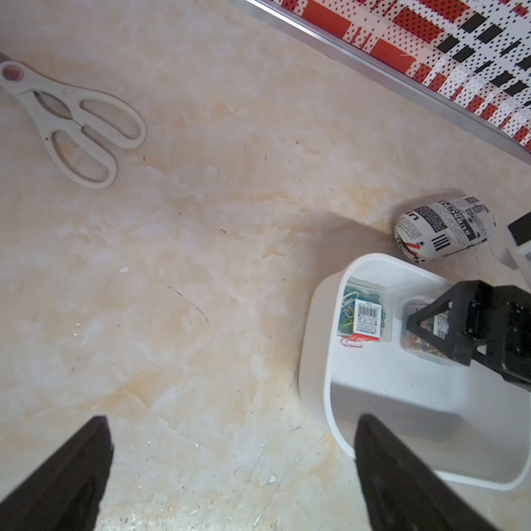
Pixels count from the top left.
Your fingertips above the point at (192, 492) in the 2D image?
Yes.
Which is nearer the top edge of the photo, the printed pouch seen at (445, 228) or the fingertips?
The printed pouch seen at (445, 228) is closer to the top edge than the fingertips.
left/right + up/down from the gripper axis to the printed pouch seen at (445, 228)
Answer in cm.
Go 24.8 cm right and 3.5 cm down.
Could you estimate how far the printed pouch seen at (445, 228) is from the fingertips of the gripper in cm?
I estimate 36.3 cm.
